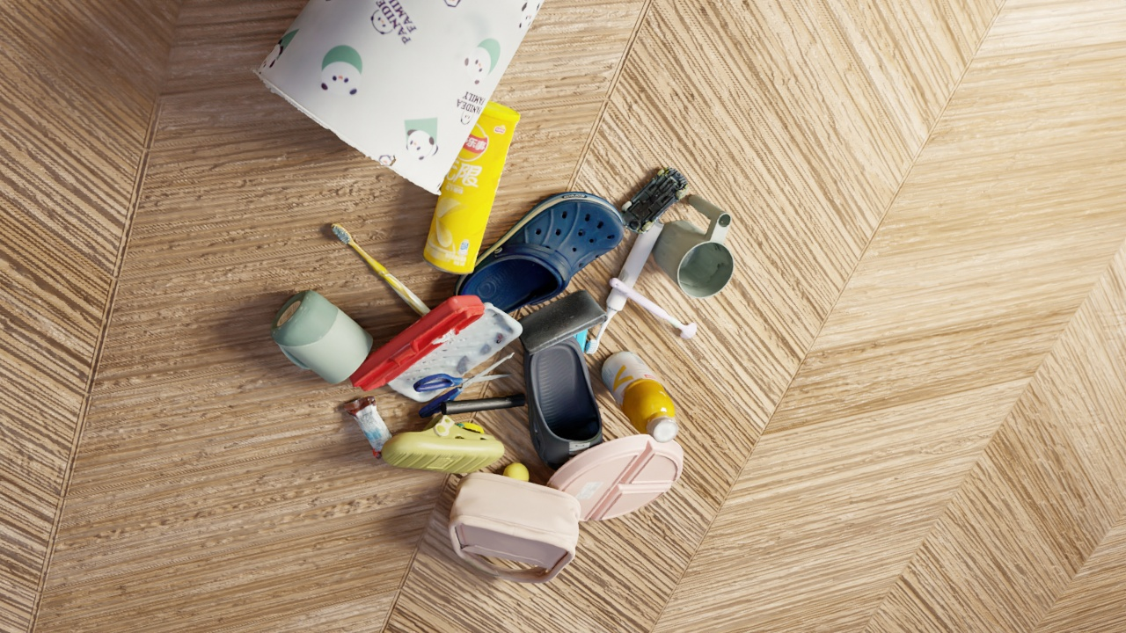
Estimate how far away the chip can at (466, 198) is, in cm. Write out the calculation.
Edge pixels: (495, 102), (444, 271)
Actual size parallel to the image plane ≈ 22.3 cm
Size in pixels = √((495 − 444)² + (271 − 102)²) = 177 px
Focal length ≈ 810 px
Depth = focal length × actual size ÷ size in pixels = 810 × 22.3 ÷ 177 = 102.1 cm
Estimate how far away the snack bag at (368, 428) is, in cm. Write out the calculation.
Edge pixels: (346, 403), (380, 456)
Actual size parallel to the image plane ≈ 9.1 cm
Size in pixels = √((380 − 346)² + (456 − 403)²) = 63 px
Depth = focal length × actual size ÷ size in pixels = 810 × 9.1 ÷ 63 = 117.0 cm
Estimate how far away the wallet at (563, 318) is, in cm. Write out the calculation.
Edge pixels: (519, 338), (598, 303)
Actual size parallel to the image plane ≈ 11.8 cm
Size in pixels = √((598 − 519)² + (338 − 303)²) = 86 px
Depth = focal length × actual size ÷ size in pixels = 810 × 11.8 ÷ 86 = 111.1 cm
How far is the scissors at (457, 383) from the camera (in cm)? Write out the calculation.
Edge pixels: (419, 415), (513, 352)
Actual size parallel to the image plane ≈ 15.9 cm
Size in pixels = √((513 − 419)² + (415 − 352)²) = 113 px
Depth = focal length × actual size ÷ size in pixels = 810 × 15.9 ÷ 113 = 114.0 cm
